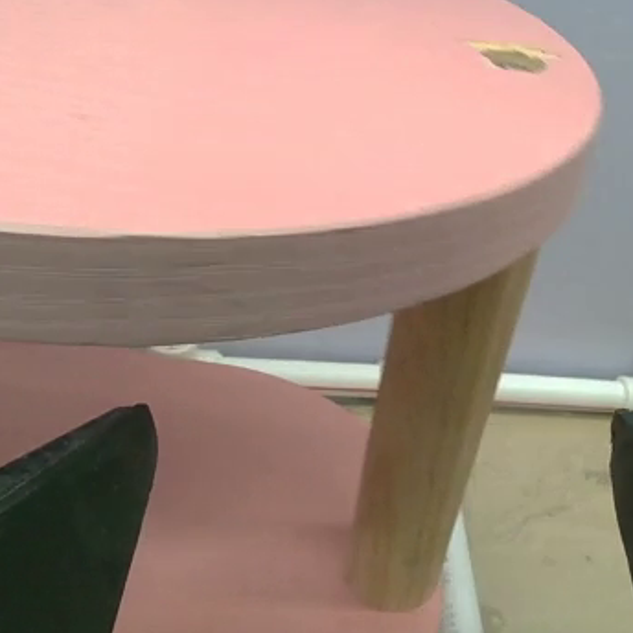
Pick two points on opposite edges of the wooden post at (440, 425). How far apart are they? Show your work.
Real span ~ 2.8 cm
Endpoints: (376, 406), (480, 437)
Span in pixels = sqrt((480 - 376)**2 + (437 - 406)**2) = 109 px
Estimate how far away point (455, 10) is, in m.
0.184
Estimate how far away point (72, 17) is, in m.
0.138
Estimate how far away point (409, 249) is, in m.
0.104
